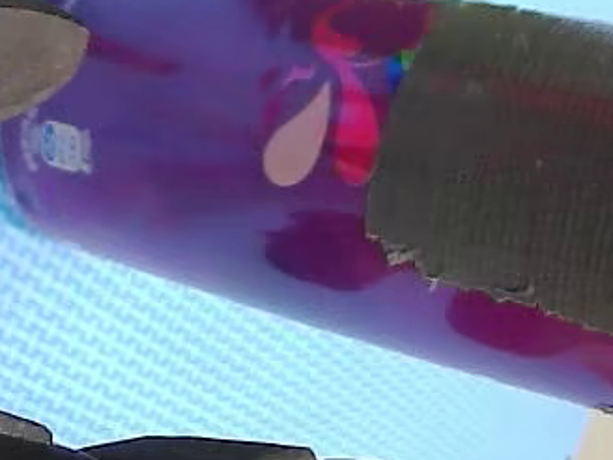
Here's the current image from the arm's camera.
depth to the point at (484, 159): 0.174 m
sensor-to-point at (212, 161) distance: 0.197 m
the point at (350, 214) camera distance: 0.185 m
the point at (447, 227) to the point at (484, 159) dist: 0.010 m
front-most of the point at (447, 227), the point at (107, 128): The point at (447, 227)
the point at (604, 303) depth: 0.167 m
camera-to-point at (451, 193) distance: 0.176 m
